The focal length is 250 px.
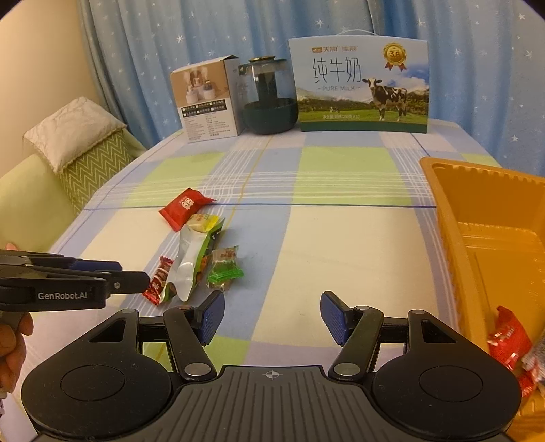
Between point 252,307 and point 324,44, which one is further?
point 324,44

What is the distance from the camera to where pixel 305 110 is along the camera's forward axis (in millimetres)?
469

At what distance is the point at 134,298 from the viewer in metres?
0.232

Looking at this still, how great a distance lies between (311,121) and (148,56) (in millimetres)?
988

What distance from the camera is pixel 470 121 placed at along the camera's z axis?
486 mm

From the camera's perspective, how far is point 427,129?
0.448m

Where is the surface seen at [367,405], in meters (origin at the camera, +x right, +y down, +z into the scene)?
(0.021, 0.037, 0.043)

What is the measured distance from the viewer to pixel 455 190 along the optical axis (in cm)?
21.8

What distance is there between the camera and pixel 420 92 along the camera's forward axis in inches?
14.97

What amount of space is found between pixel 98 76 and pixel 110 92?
0.561 feet

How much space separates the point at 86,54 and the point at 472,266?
1.890 m

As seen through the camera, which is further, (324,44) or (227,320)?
(324,44)

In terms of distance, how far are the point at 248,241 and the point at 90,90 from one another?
1616mm

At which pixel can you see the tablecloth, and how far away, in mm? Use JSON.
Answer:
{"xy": [341, 238], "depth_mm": 251}

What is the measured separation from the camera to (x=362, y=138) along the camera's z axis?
17.08 inches

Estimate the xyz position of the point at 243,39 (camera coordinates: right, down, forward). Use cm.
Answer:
(-9.2, -64.7, 66.0)

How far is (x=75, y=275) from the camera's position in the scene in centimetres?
13.4

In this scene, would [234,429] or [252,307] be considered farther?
[252,307]
